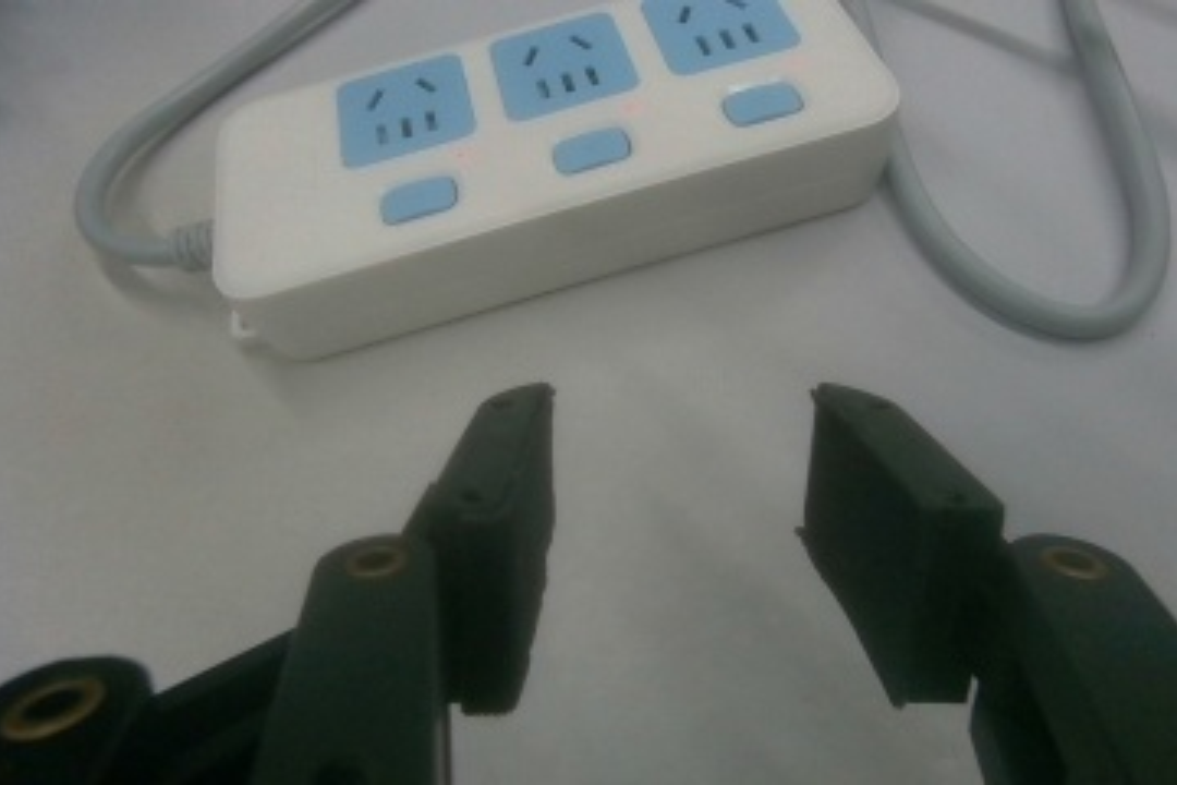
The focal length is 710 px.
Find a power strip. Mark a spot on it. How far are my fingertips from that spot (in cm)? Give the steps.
Where the fingertips would meet: at (676, 433), depth ~ 11.2 cm
Power strip: at (456, 181), depth ~ 16.7 cm
Ahead = object depth - fingertip depth = 16.7 - 11.2 = 5.5 cm
Right of the fingertips ~ -4.7 cm
Down from the fingertips ~ -5.6 cm
Total distance = sqrt(ahead**2 + right**2 + down**2) = sqrt(5.5**2 + (-4.7)**2 + (-5.6)**2) = 9.1 cm
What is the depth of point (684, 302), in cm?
17.8
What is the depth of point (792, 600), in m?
0.14
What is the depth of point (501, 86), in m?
0.18
